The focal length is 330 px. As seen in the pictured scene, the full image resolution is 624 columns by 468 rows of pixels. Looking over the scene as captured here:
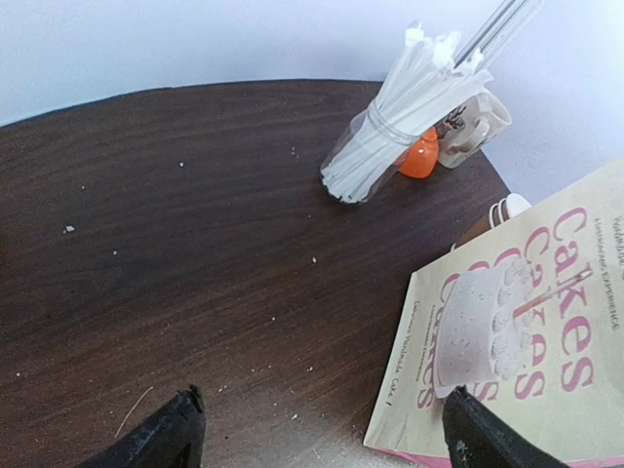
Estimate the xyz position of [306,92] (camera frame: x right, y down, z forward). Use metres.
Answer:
(-0.023, -0.238, 0.477)

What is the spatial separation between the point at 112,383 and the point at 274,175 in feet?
0.906

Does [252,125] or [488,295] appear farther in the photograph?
[252,125]

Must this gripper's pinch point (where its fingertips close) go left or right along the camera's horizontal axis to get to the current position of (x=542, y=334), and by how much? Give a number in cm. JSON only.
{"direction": "right", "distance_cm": 14.4}

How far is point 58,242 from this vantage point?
0.778 ft

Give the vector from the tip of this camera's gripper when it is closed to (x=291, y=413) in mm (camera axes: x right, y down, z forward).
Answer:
(-28, 98, 169)

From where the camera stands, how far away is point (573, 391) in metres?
0.133

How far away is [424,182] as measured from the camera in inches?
19.31

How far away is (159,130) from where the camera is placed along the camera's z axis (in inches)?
13.25

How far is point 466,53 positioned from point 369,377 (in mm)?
714

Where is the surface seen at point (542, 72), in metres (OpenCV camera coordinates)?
(0.468, -0.362, 0.520)

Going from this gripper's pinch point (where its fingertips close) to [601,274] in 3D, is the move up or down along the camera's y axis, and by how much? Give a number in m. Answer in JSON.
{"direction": "up", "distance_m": 0.033}

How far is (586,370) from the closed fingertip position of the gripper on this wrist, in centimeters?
15.4

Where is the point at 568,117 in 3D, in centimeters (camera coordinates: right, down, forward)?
(51.0, -26.0, 50.9)

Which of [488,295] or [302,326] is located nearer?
[488,295]

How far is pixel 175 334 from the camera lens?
0.834ft

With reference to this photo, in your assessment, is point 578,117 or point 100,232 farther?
point 578,117

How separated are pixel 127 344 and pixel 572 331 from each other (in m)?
0.326

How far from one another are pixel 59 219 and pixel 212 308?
176 mm

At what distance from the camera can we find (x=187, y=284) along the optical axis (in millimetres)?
278

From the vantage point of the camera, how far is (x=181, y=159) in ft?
1.089

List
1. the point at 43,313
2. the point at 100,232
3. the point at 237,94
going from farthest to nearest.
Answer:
the point at 237,94, the point at 100,232, the point at 43,313

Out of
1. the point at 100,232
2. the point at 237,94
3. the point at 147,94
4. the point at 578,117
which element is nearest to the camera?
the point at 100,232

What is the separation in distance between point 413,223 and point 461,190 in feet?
0.530

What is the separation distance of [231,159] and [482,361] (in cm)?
32.4

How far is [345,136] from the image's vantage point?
0.344 meters

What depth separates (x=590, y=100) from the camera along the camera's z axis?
46.0 centimetres
